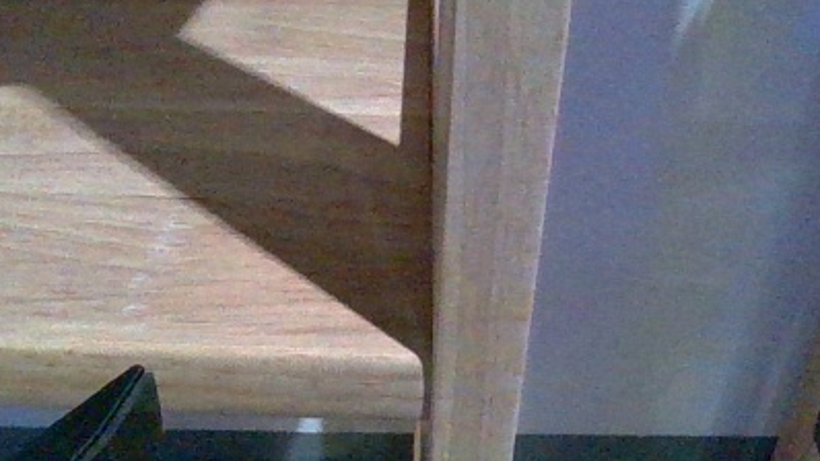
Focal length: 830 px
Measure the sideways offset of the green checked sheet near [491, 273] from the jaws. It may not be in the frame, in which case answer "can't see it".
can't see it

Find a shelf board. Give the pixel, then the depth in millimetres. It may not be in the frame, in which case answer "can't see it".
[108, 202], 227mm

